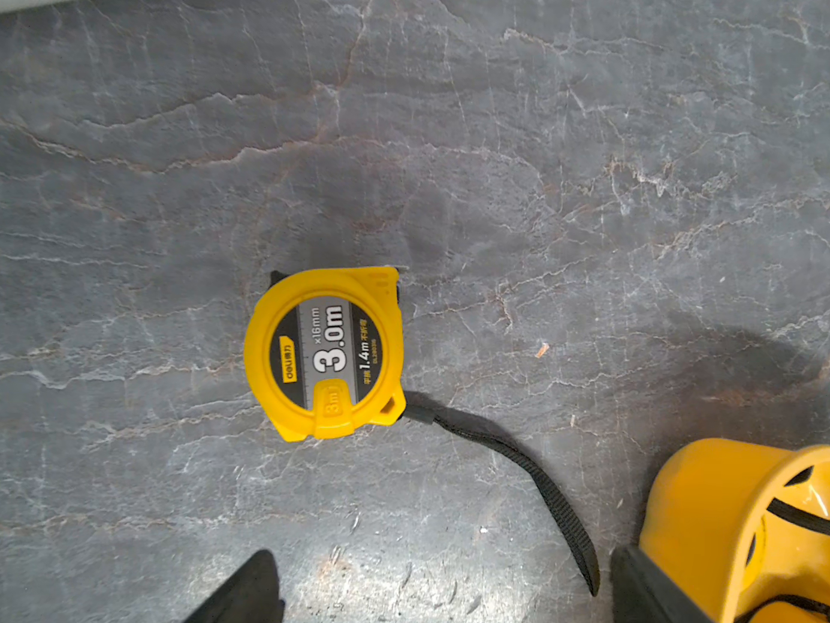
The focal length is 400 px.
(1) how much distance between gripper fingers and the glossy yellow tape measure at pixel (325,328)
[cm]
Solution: 8.8
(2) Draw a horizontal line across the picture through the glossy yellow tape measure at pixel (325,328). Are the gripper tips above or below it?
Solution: below
